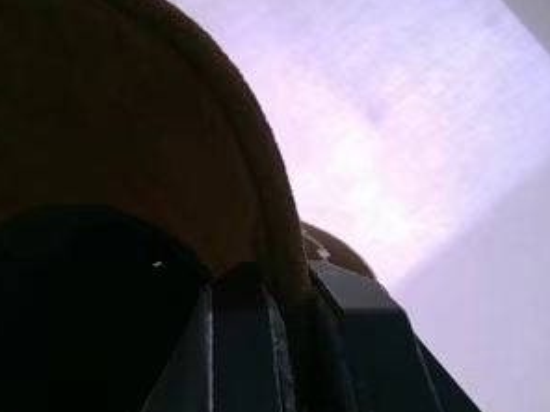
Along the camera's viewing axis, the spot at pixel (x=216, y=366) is 7.1 centimeters out.
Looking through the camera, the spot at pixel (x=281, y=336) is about 7.6 centimeters away.
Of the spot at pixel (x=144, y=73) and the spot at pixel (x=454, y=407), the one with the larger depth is the spot at pixel (x=144, y=73).
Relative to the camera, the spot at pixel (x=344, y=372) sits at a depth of 7.4 centimeters.
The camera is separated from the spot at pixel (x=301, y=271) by 8.6 centimeters.
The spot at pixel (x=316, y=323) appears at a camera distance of 8.2 centimeters.
